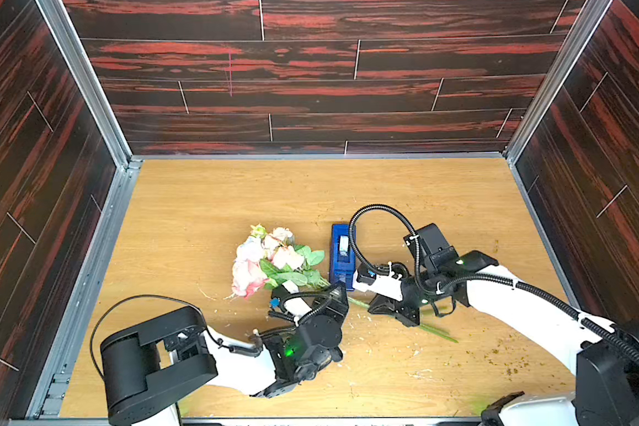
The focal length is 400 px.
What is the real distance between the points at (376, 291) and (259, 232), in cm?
25.9
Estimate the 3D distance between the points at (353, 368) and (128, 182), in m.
0.812
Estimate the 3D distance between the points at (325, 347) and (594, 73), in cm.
85.5
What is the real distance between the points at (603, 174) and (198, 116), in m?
0.989
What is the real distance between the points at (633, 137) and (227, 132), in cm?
94.6
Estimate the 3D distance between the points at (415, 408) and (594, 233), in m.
0.552
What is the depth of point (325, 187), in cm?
114.6
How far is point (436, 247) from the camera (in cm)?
69.2
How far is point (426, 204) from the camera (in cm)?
110.5
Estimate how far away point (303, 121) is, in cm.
113.8
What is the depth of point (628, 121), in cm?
81.0
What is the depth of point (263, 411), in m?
0.797
